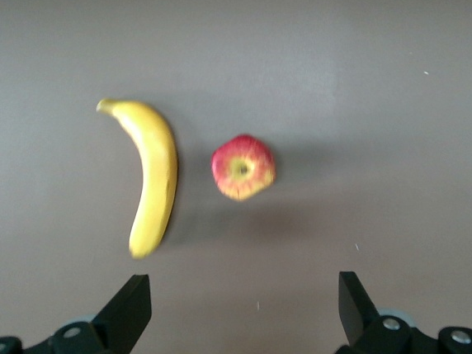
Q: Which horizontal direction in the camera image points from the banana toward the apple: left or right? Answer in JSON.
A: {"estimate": "right"}
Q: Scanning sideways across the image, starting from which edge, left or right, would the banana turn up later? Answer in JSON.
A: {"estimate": "right"}
